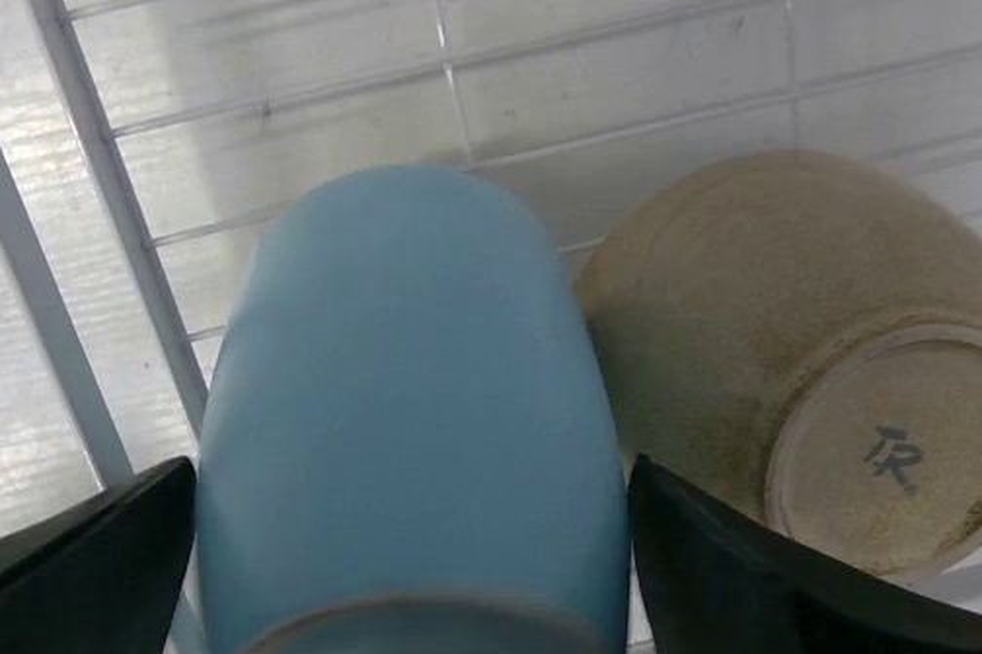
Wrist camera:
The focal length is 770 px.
Give a pixel on a blue mug, and its distance along the optical axis in inches.
=> x=412, y=468, 4 in
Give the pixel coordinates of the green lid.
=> green lid not visible
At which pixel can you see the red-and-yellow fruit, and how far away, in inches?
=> red-and-yellow fruit not visible
Relative to the gripper, how far over to the left or right is the overturned cream bowl at x=811, y=372? Use inches. Round it.
=> right by 3 in
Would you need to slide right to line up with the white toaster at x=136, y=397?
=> not in the image
